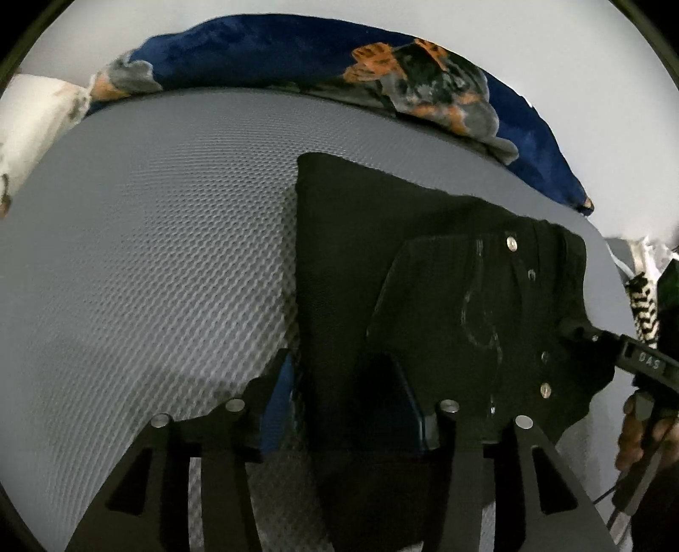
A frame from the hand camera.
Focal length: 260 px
Query: Between the spot at (x=483, y=171) and the spot at (x=234, y=240), which is nearer the lens? Answer in a sentence.
Result: Comparing the spot at (x=234, y=240) and the spot at (x=483, y=171), the smaller distance from the camera belongs to the spot at (x=234, y=240).
Query: Is the spot at (x=145, y=135) nearer the camera than the spot at (x=397, y=296) is? Answer yes or no.
Result: no
Query: Guess how far the spot at (x=139, y=335) is from the lens. [centimetres] Answer in a sentence.
Result: From the lens, the spot at (x=139, y=335) is about 11.3 centimetres away.
Query: Could you estimate how far the spot at (x=349, y=230) is from the camera? [centimetres] Answer in a sentence.
Result: From the viewpoint of this photo, the spot at (x=349, y=230) is 14.1 centimetres away.
Query: Give the depth of the spot at (x=515, y=277) relative to the camera. [centimetres] Answer in a sentence.
Result: Relative to the camera, the spot at (x=515, y=277) sits at a depth of 15.2 centimetres.
Query: distance from the spot at (x=349, y=230) to the spot at (x=234, y=240)? [centimetres] Answer in a sentence.
Result: A straight line from the spot at (x=349, y=230) to the spot at (x=234, y=240) would be 7.3 centimetres long.
Query: How much distance lies between the spot at (x=145, y=135) and the spot at (x=515, y=277), point to point? [centimetres] Answer in a sentence.
Result: The spot at (x=145, y=135) and the spot at (x=515, y=277) sit about 35.5 centimetres from each other.
